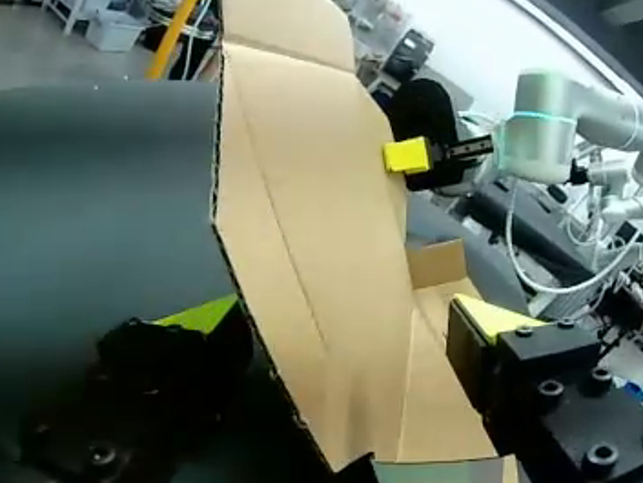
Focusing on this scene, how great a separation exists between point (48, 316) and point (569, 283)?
162.5cm

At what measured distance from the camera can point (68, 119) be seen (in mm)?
300

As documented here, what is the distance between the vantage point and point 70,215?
0.760ft

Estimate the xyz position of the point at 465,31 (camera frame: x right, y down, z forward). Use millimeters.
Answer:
(1760, -2507, 3949)

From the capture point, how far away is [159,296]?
0.236 m

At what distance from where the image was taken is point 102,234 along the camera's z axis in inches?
9.52

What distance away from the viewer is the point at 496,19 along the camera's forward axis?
3.792 metres

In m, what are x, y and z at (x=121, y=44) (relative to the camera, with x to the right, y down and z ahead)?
(-1.530, -1.359, 2.300)

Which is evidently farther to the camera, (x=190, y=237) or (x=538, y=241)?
(x=538, y=241)

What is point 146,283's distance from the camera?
0.237 m

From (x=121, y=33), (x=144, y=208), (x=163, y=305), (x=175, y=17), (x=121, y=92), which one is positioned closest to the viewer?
(x=163, y=305)

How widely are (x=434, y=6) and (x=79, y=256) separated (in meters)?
4.928

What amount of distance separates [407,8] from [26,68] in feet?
13.797

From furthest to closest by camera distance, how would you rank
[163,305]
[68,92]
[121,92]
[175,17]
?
[175,17], [121,92], [68,92], [163,305]

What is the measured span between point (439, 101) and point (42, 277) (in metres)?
0.369

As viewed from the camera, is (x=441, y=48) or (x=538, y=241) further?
(x=441, y=48)

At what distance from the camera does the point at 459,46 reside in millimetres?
4030

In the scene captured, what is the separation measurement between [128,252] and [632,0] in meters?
4.338

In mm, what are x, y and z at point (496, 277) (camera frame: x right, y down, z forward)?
(294, 72, 611)

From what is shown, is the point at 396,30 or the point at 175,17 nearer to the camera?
the point at 175,17

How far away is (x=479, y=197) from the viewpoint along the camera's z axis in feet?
4.260

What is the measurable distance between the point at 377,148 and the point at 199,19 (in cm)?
155.0

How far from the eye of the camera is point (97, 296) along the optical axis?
20.4 cm
